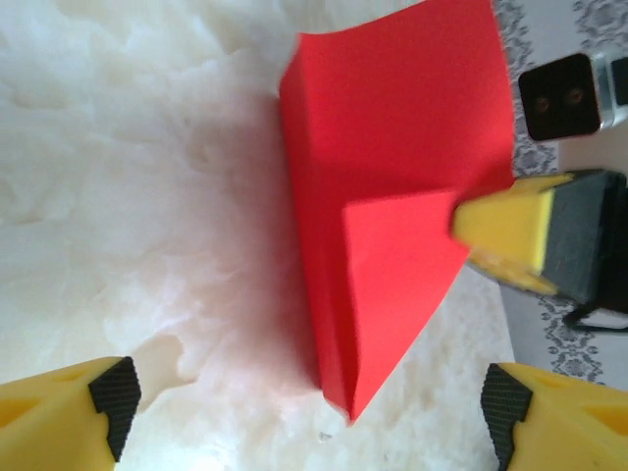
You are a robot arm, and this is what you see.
* **claw alignment to the red paper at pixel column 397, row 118:** 4.2 centimeters to the right; 4.2 centimeters up.
* **fingertip advance needed to reach the red paper:** 12.5 centimeters.
